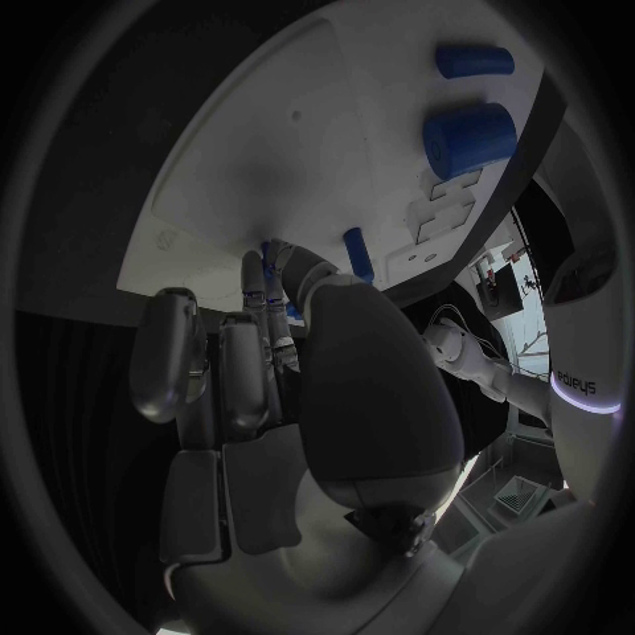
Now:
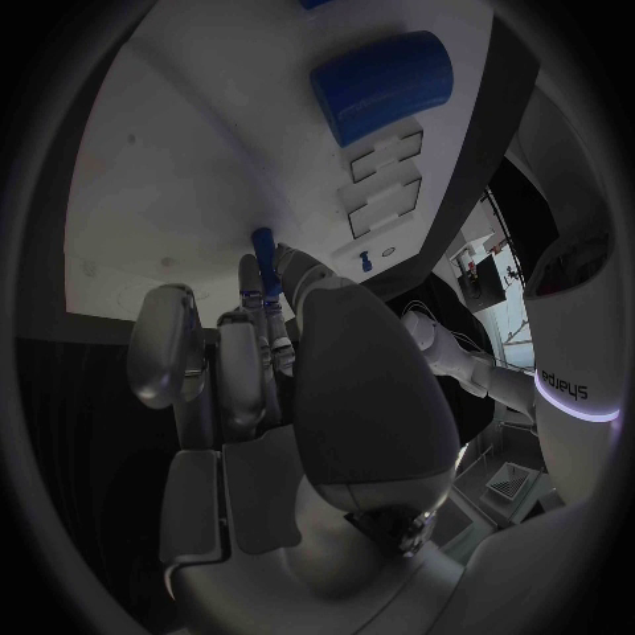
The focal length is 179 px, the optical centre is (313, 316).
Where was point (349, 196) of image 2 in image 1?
[423, 210]
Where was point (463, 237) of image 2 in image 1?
[483, 244]
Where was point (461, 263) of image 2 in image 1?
[479, 270]
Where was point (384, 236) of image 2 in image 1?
[431, 243]
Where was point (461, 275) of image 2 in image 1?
[479, 282]
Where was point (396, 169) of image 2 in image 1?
[458, 193]
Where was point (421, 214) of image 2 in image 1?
[464, 227]
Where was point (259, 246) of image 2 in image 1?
[354, 243]
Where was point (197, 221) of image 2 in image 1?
[311, 211]
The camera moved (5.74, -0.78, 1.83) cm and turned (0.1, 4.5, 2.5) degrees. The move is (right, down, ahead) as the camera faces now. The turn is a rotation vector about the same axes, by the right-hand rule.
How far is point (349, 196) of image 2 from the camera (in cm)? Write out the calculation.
Match in image 1: (423, 210)
Lens distortion: too large to triangulate
Estimated depth ≈ 12.1 cm
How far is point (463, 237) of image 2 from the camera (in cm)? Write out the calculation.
Match in image 1: (483, 244)
Lens distortion: too large to triangulate
Estimated depth ≈ 108.9 cm
